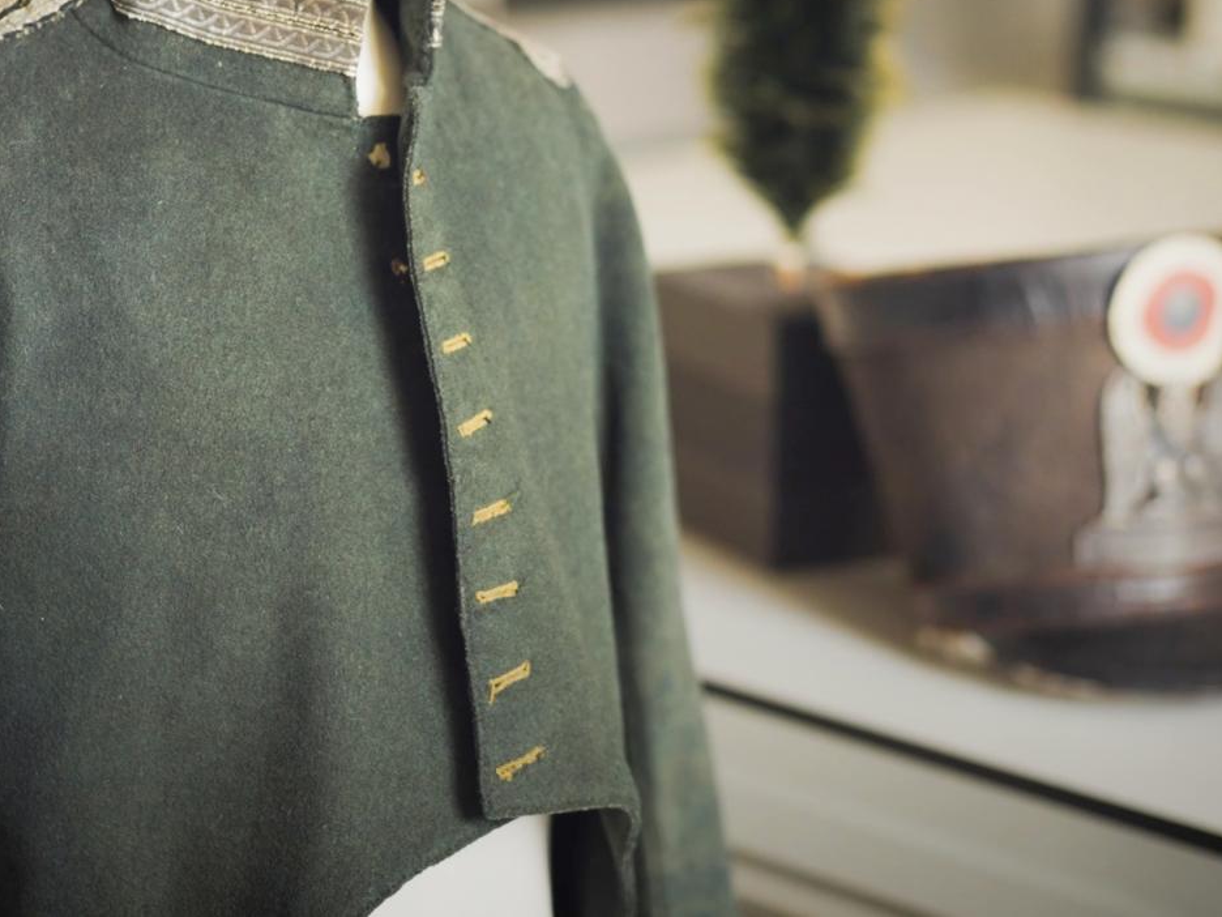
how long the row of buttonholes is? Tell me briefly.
0.25m, roughly.
